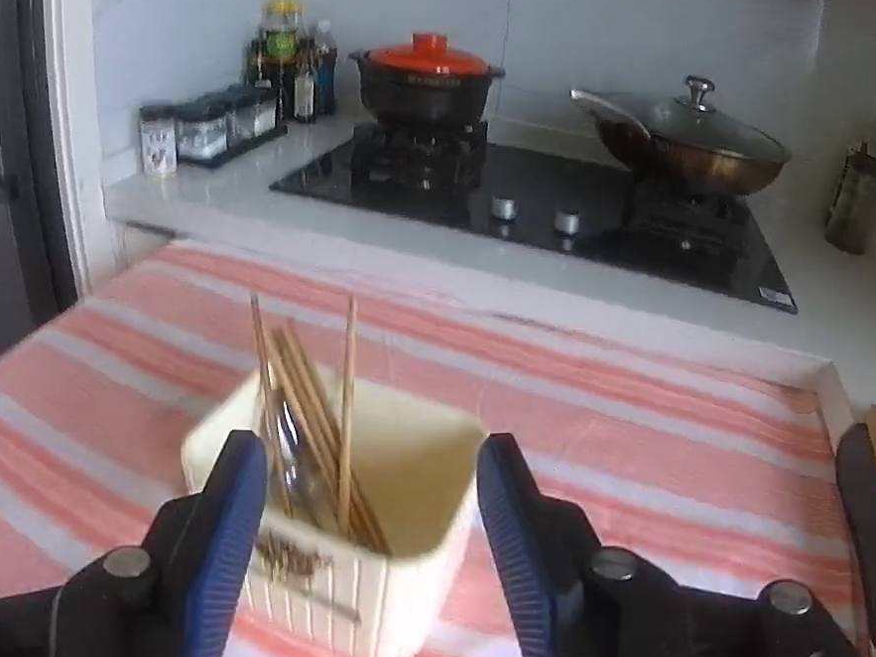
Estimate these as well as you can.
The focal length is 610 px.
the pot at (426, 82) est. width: 21 cm
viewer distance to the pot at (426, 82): 87 cm
